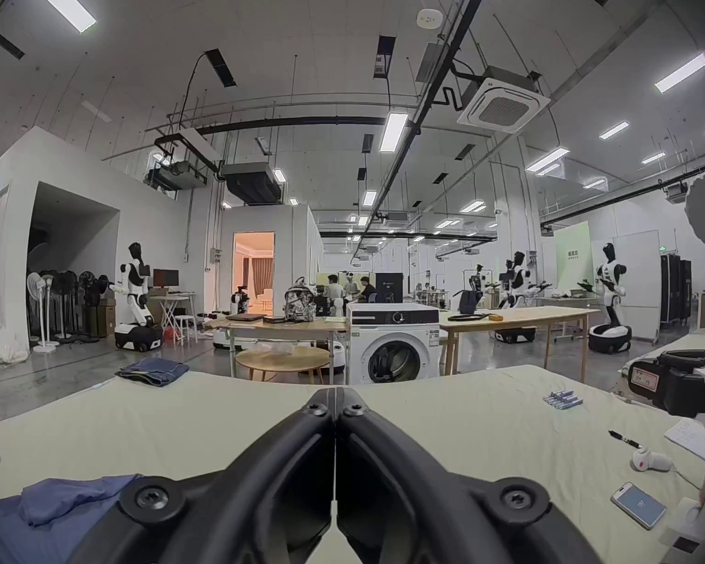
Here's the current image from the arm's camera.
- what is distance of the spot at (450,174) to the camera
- The distance from the camera to the spot at (450,174) is 934 cm.
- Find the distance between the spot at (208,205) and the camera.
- Relative to the camera, the spot at (208,205) sits at a depth of 583 cm.
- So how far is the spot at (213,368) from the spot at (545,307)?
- Going straight from the spot at (213,368) to the spot at (545,307) covers 392 cm.
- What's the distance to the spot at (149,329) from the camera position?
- From where the picture was taken, the spot at (149,329) is about 300 cm away.
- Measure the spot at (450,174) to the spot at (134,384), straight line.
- The distance separating the spot at (450,174) and the spot at (134,384) is roughly 1082 cm.
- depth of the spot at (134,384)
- By my estimate, the spot at (134,384) is 77 cm from the camera.
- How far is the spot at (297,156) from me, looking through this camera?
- In this image, the depth of the spot at (297,156) is roughly 795 cm.
